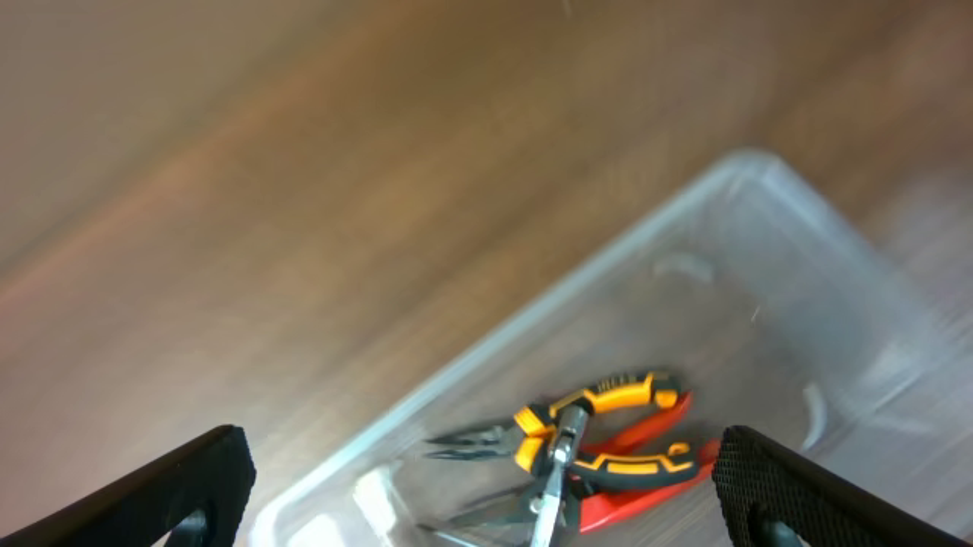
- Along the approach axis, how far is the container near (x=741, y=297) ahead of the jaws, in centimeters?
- The container: 21.5 cm.
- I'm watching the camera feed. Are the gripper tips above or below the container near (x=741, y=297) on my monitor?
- In the picture, the gripper tips are below the container near (x=741, y=297).
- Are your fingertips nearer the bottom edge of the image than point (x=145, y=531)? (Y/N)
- N.
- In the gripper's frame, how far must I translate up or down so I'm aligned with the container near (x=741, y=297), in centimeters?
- It's 8.4 cm down.
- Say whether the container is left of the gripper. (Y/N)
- N.
